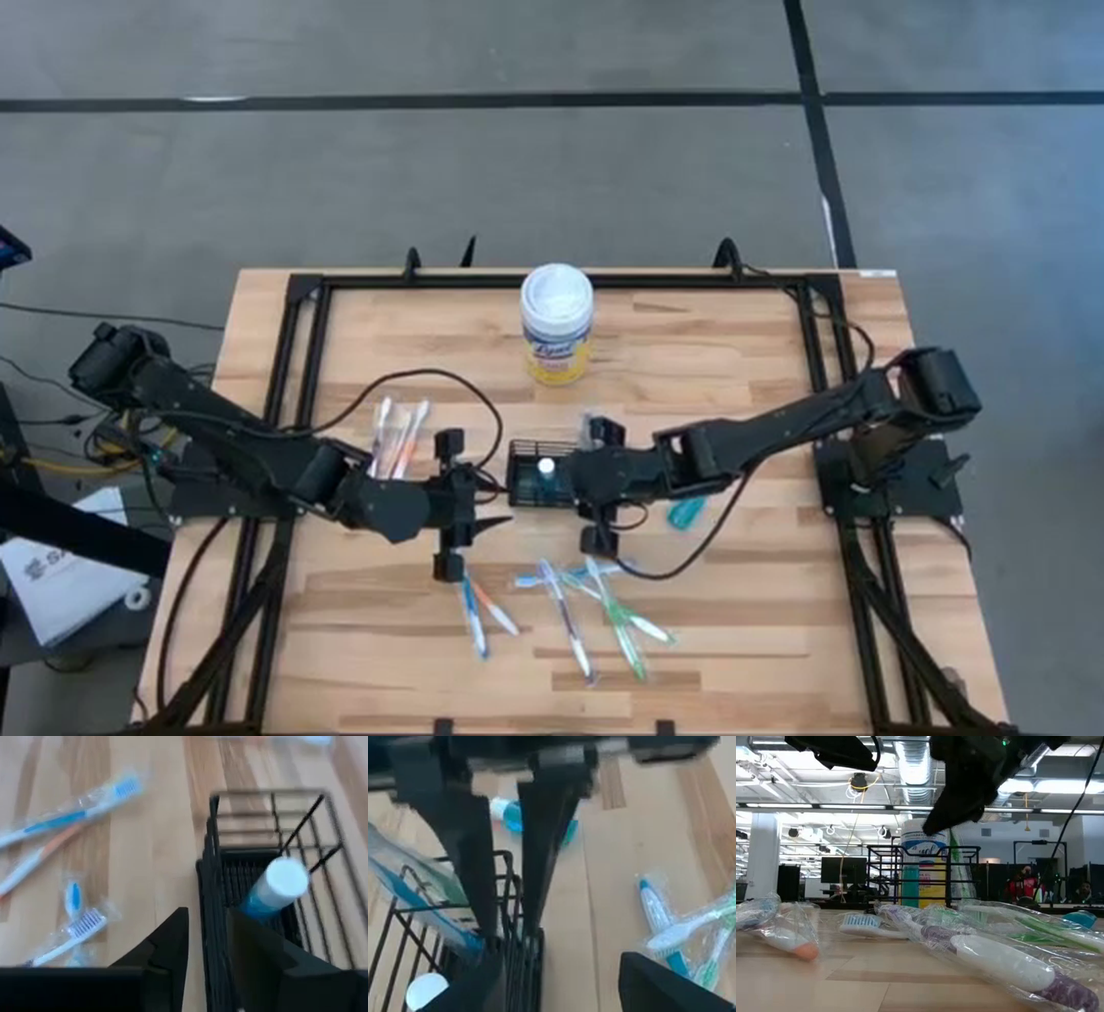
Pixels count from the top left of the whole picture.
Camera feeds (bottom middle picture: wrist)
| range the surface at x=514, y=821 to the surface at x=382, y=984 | 19.0 cm |
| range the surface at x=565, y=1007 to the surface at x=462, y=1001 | 23.7 cm |
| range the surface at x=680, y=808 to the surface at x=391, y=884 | 27.4 cm |
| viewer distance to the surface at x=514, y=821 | 41.8 cm |
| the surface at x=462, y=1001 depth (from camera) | 7.5 cm |
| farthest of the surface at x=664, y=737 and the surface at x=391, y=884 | the surface at x=391, y=884 |
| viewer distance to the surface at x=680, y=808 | 40.8 cm |
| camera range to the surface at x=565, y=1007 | 29.9 cm |
